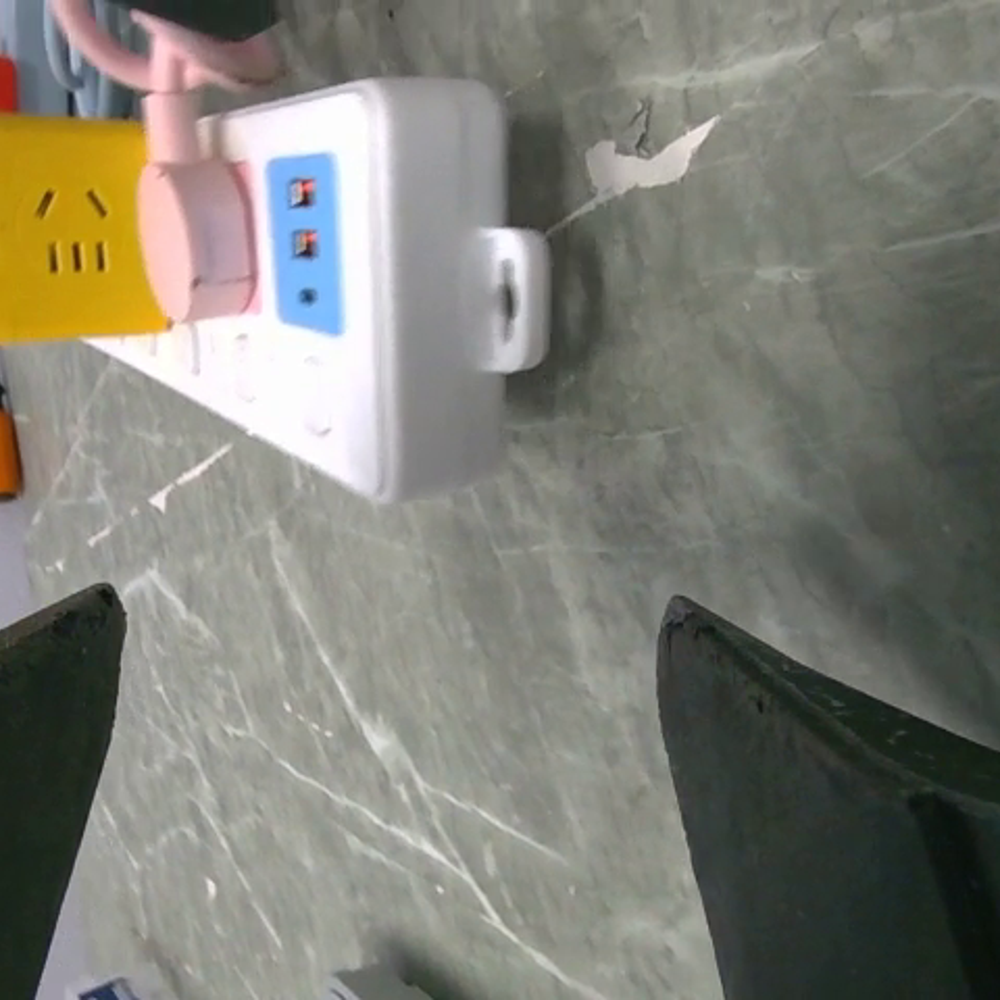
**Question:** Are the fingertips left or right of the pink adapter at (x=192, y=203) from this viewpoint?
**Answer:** right

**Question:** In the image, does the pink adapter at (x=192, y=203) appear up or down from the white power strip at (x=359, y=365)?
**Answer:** up

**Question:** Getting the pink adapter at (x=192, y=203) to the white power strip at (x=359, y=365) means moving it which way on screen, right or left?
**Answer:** right

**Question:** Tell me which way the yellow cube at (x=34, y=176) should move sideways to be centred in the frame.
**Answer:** right

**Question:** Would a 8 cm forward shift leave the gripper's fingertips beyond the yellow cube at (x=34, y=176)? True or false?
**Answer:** false

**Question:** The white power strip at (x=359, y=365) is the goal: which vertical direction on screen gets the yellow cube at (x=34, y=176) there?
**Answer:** down

